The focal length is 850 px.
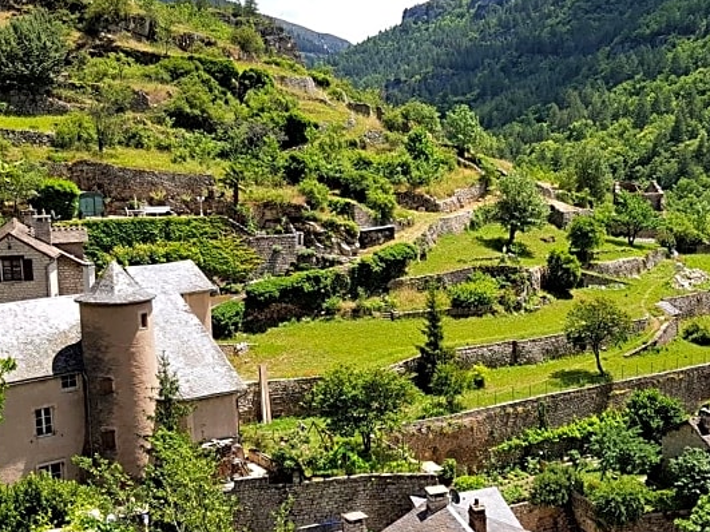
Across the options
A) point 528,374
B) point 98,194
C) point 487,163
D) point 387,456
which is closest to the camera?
point 387,456

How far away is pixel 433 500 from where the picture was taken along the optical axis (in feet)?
69.4

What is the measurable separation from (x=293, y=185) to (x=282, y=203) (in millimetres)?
4494

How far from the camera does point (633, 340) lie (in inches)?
1626

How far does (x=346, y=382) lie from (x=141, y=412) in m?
6.91

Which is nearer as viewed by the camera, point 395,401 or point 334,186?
point 395,401

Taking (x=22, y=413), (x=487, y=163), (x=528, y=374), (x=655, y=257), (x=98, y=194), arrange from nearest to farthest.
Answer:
(x=22, y=413)
(x=528, y=374)
(x=98, y=194)
(x=655, y=257)
(x=487, y=163)

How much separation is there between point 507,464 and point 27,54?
4100 cm

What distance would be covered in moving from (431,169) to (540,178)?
19658mm

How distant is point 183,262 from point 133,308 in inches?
268

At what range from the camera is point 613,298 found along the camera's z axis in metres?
46.7

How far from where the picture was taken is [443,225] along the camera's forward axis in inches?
2081

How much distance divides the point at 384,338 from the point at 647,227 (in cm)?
3185

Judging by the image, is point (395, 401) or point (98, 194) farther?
point (98, 194)

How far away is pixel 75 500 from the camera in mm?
14811

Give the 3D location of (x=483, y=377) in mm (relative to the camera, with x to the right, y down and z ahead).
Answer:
(5395, 4688, 35388)

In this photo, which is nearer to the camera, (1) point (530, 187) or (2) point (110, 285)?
(2) point (110, 285)

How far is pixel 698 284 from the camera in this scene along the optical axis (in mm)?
51392

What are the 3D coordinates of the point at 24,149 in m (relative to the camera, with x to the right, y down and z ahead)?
(-17.37, -6.19, 47.32)

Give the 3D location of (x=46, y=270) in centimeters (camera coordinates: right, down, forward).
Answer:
(-1118, 18, 3243)

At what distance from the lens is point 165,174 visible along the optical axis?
4651 cm

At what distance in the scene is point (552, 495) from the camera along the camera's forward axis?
2806cm

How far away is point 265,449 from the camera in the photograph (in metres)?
27.9
